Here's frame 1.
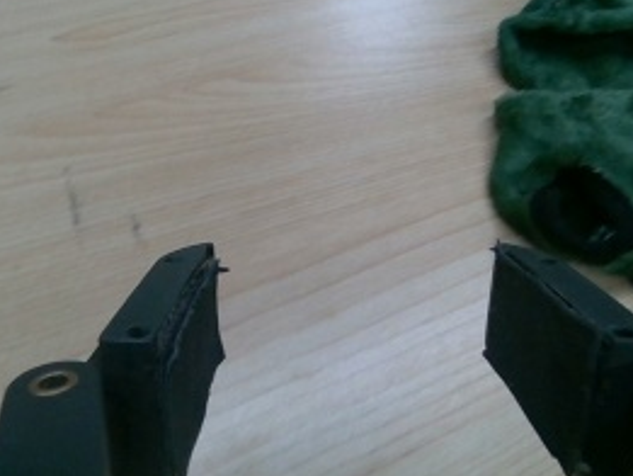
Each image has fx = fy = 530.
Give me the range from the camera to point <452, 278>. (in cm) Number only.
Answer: 20.2
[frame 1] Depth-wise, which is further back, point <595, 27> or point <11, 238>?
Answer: point <595, 27>
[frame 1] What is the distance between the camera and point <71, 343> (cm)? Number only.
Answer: 17.6
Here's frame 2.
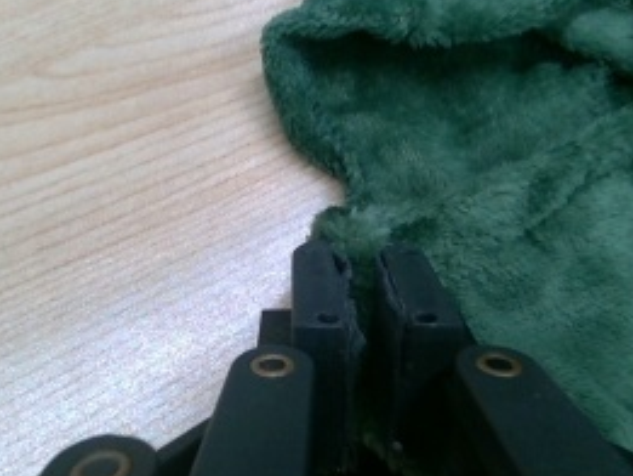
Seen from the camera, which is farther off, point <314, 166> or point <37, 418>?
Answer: point <314, 166>
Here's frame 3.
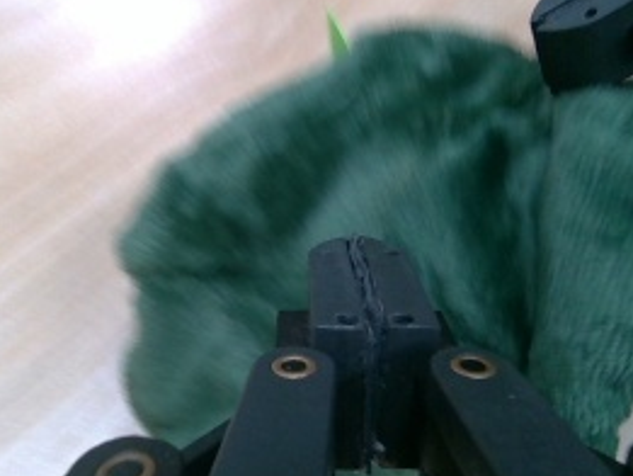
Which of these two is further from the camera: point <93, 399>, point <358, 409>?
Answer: point <93, 399>
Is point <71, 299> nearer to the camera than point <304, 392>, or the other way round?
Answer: point <304, 392>
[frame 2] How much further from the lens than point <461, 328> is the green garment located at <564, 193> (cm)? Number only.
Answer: 2.5
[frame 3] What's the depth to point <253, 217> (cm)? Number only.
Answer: 13.7
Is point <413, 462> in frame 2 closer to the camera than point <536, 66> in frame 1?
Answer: Yes
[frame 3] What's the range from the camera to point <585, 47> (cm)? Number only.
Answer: 13.5
